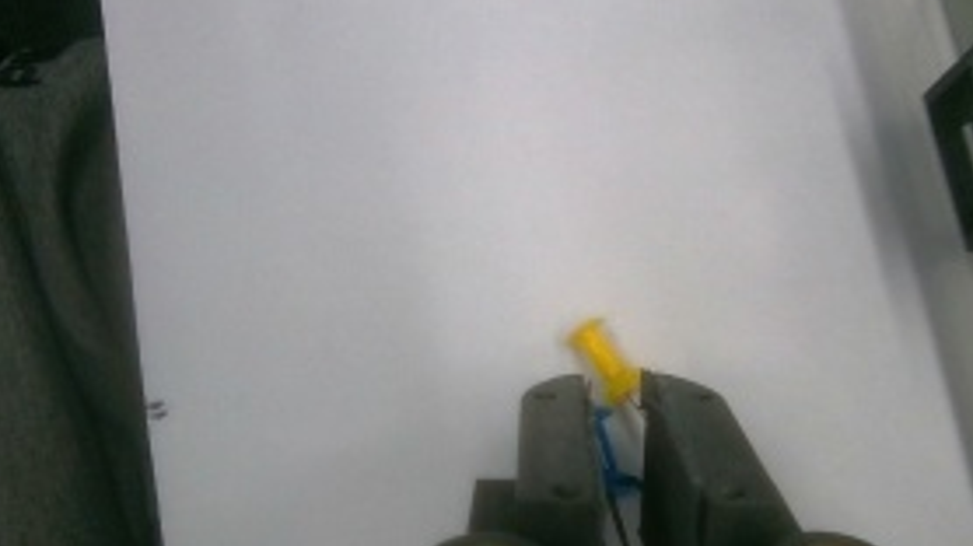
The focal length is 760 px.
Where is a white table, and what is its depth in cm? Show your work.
Location: (418, 229)
Edges: (141, 320), (929, 320)
Apparent size = 929 - 141 = 788 px
Physical size: about 12.7 cm
Depth = focal length * physical size / apparent size = 760 * 12.7 / 788 = 12.2 cm
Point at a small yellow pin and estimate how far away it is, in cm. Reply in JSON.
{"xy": [603, 355], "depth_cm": 11.9}
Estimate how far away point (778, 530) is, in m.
0.072
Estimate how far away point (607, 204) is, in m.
0.124
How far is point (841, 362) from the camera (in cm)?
12.0
